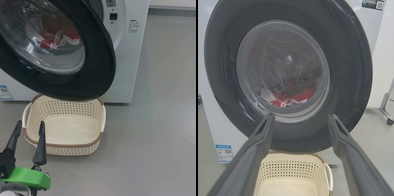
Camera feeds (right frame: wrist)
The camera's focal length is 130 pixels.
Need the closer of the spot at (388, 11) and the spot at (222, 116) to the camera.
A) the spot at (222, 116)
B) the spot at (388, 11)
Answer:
A
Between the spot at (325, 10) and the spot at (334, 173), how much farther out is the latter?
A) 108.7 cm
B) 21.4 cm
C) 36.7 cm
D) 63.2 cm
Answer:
C
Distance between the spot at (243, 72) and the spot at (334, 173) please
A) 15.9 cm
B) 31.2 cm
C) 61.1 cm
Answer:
C
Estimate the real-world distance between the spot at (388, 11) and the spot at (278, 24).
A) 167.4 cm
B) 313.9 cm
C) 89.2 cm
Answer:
C
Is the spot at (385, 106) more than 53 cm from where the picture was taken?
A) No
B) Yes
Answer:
B
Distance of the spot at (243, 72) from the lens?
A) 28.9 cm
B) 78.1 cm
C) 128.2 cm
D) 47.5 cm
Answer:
D
